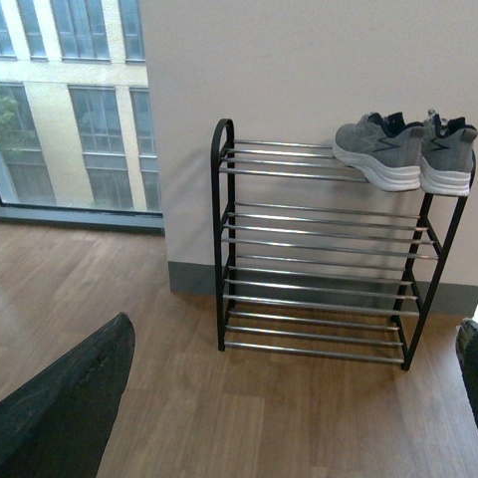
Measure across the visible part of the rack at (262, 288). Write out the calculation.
Real span ~ 49.0 cm
Opposite edges: (214, 232), (436, 291)
Span in pixels = sqrt((436 - 214)**2 + (291 - 232)**2) = 230 px
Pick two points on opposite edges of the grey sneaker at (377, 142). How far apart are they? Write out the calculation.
Real span ~ 11.5 cm
Opposite edges: (374, 184), (380, 115)
Span in pixels = sqrt((380 - 374)**2 + (184 - 115)**2) = 69 px
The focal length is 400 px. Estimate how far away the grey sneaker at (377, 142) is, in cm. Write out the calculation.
Depth = focal length * real span / span in pixels = 400 * 11.5 / 69 = 66.7 cm
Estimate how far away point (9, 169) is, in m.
1.45
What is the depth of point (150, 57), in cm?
82.6
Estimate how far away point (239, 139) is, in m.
0.89
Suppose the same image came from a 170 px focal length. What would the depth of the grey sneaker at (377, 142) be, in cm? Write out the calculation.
Depth = focal length * real span / span in pixels = 170 * 11.5 / 69 = 28.3 cm
